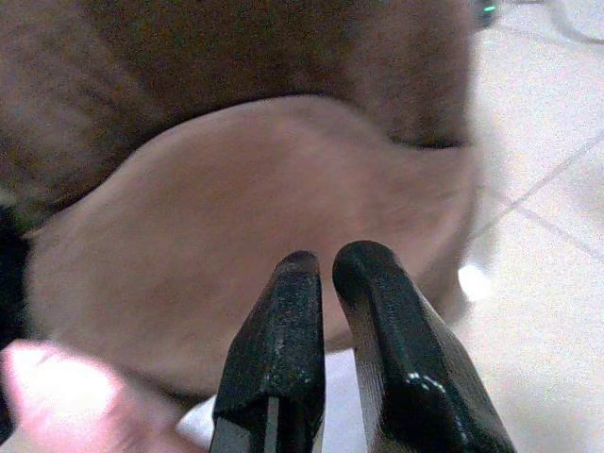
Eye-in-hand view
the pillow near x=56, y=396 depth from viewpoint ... 0.535m.
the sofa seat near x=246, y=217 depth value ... 0.539m.
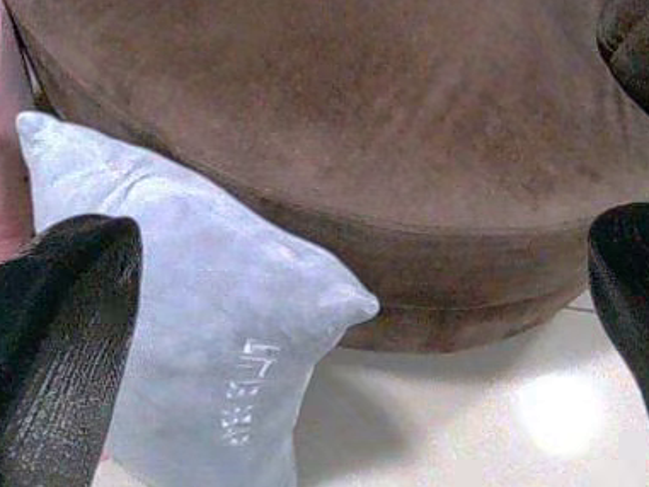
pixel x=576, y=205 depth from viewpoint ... 0.518m.
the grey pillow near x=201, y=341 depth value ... 0.451m.
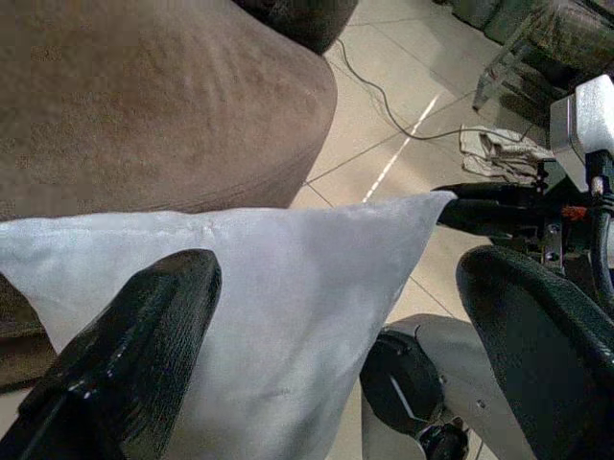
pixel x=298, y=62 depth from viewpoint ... 0.419m.
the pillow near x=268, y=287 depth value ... 0.221m.
